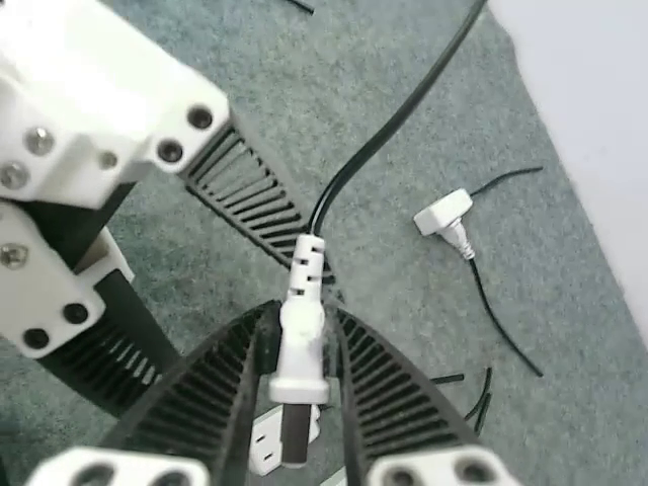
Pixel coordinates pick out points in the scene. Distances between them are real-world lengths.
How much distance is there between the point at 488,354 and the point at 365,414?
13.25 inches

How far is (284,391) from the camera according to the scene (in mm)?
105

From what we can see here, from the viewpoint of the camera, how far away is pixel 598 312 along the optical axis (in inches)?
18.01

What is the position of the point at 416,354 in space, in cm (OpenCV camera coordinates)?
(6.7, 9.0, 36.9)

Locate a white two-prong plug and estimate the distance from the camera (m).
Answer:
(300,354), 0.104 m

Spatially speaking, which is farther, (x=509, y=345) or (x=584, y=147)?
(x=584, y=147)

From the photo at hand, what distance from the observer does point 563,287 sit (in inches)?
17.72

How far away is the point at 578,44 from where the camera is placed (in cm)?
45.9

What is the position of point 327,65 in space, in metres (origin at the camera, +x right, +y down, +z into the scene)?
(-0.006, -0.163, 0.419)

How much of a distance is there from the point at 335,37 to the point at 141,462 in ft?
1.405

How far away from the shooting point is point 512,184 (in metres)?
0.464

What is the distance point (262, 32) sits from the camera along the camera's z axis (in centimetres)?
40.2

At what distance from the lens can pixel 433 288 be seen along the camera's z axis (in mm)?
393

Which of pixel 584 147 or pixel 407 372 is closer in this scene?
pixel 407 372

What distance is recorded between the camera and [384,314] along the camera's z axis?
368mm

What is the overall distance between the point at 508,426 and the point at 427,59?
35.5 cm

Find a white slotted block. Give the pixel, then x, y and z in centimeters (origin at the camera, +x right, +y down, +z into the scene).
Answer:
[265, 437], at (-4.4, 12.6, 29.7)

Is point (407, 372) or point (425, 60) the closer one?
point (407, 372)

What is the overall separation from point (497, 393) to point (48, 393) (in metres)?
0.331
